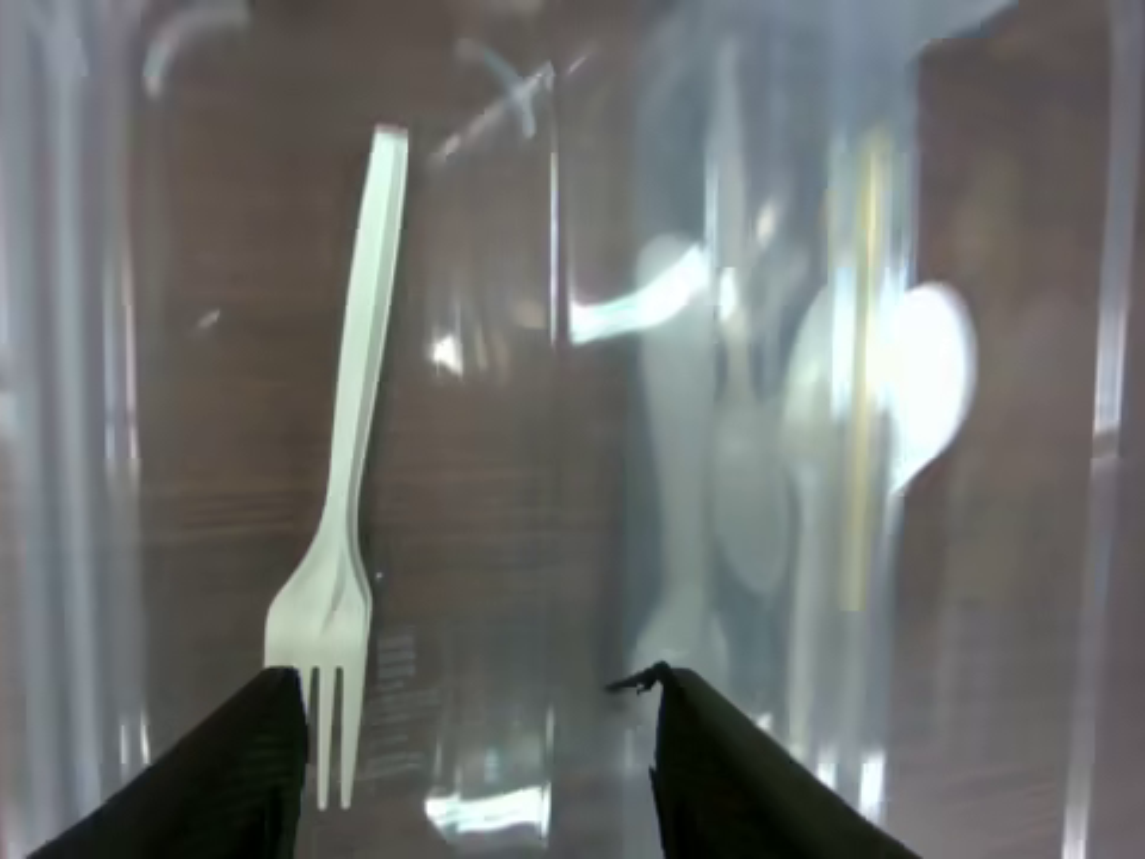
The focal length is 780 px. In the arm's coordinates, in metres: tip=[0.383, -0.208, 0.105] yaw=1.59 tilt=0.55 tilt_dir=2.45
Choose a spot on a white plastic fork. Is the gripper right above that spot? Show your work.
White plastic fork: at (323, 604)
Where the gripper would land: (318, 536)
Offset right in the picture ≈ 0.002 m
Offset up in the picture ≈ -0.019 m
Picture right, in the arm's axes = (cos(yaw), sin(yaw)) = (cos(1.59), sin(1.59)) = (-0.019, 1.000)
Picture up, in the arm's axes = (-sin(yaw), cos(yaw)) = (-1.000, -0.019)
Move = offset right × picture right + offset up × picture up = 0.002 × (-0.019, 1.000) + (-0.019) × (-1.000, -0.019) = (0.019, 0.002) m
New position = tip + move = (0.383, -0.208) + (0.019, 0.002) = (0.402, -0.206) m
Length of the move = √(0.019² + 0.002²) = 0.019 m
Lined up (within 0.02 m)? 0.019 < 0.02, so yes
